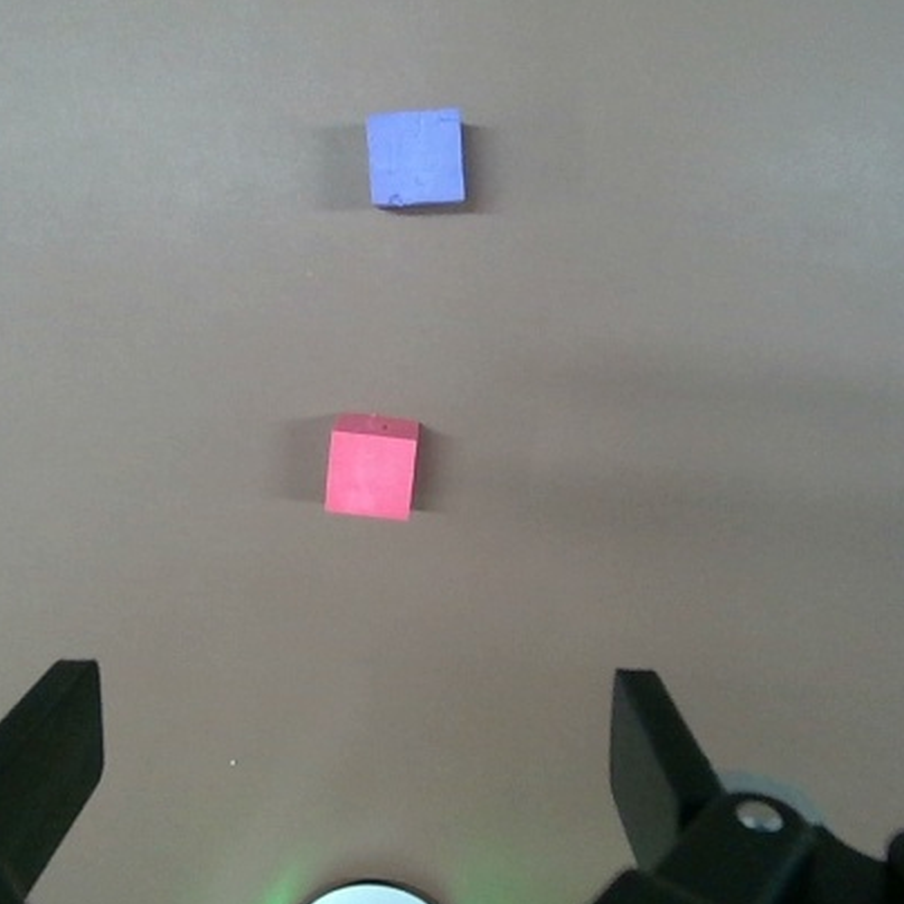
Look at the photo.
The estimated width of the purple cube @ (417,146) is 60 millimeters.
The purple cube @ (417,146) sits 570 millimeters from the camera.
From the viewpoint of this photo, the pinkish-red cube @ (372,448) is 606 millimeters away.
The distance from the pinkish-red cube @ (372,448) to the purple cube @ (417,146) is 206 millimeters.
